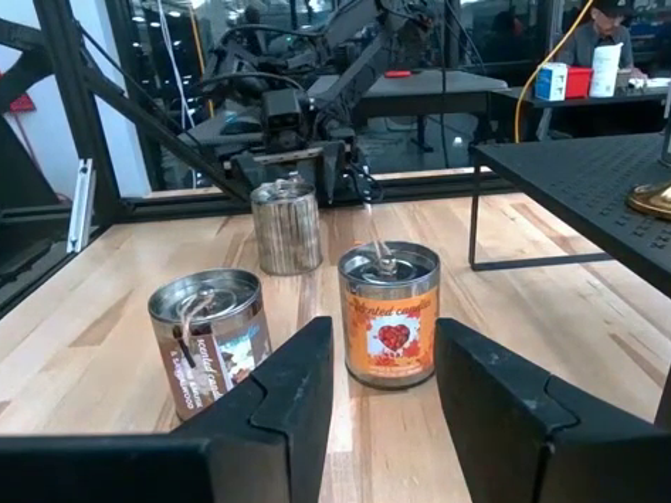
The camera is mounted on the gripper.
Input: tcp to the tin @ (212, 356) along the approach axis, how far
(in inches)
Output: Around 6.0 in
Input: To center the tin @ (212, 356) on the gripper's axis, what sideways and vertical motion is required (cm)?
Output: 9.2 cm to the left, then 10.5 cm down
